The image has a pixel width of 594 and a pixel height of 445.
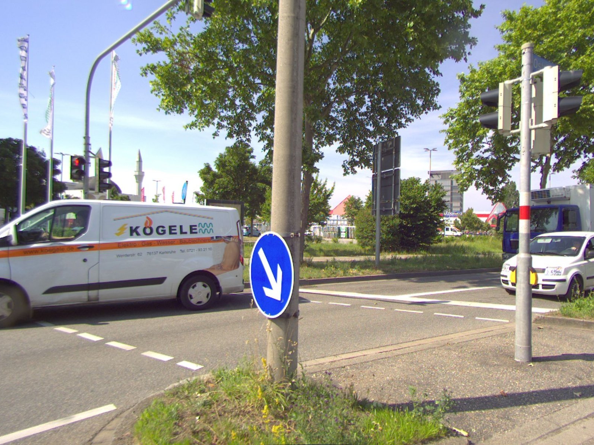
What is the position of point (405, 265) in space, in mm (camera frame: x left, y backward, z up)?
(-3995, -13172, -1508)

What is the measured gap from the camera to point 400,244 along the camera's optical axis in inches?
1013

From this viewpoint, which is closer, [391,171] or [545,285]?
[545,285]

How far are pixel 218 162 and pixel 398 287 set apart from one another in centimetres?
1957

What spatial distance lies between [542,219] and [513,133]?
12719mm

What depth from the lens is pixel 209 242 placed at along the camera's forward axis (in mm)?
7032

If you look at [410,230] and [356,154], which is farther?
[410,230]

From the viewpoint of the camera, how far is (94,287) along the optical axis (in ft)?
20.2

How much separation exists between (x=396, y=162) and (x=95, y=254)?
10830 millimetres

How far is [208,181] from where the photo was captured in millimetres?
27834

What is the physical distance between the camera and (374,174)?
14482 millimetres

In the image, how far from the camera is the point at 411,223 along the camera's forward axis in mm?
24815

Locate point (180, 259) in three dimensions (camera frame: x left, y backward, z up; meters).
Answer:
(2.11, -6.76, -0.65)

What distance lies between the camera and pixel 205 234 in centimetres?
696

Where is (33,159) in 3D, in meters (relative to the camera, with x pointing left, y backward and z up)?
(23.31, -33.68, 5.36)

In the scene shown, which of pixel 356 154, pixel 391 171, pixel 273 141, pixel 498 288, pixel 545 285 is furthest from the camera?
pixel 356 154

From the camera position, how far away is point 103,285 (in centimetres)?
619

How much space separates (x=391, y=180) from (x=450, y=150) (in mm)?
11018

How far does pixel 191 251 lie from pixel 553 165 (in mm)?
20276

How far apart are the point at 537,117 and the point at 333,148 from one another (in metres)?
13.6

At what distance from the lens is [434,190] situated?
24712 millimetres

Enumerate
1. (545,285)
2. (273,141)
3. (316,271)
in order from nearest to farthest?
(545,285)
(316,271)
(273,141)
